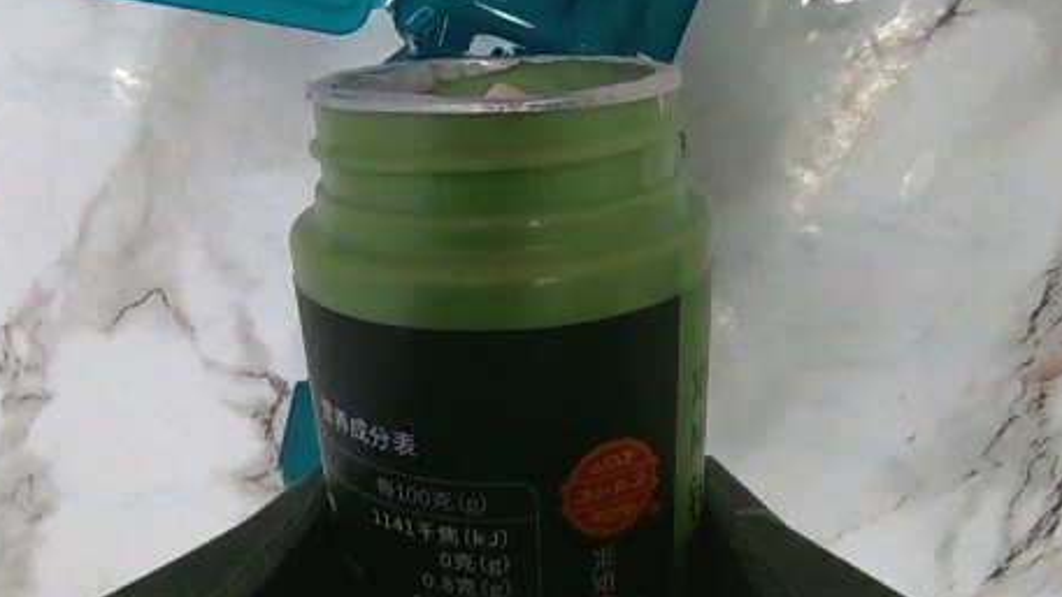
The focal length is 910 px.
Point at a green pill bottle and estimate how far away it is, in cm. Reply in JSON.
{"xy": [503, 240], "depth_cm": 9.1}
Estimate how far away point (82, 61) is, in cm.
15.3
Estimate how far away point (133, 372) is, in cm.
18.8
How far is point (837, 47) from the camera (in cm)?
14.1
